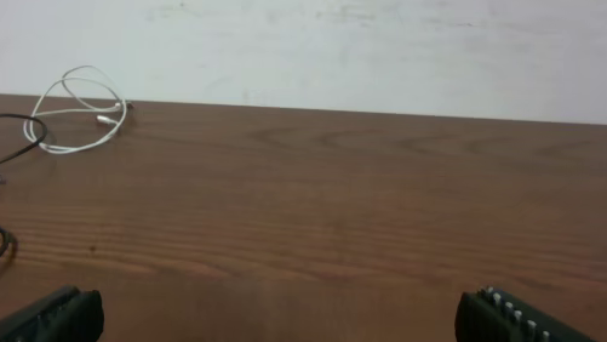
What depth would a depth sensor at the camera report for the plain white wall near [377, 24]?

56 cm or so.

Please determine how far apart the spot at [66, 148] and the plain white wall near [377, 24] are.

About 44 cm apart.

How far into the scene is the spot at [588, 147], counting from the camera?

Close to 57 cm.

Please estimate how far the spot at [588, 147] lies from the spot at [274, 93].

My estimate is 45 cm.

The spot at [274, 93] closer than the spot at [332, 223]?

No.

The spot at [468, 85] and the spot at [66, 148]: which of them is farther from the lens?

My answer is the spot at [468, 85].

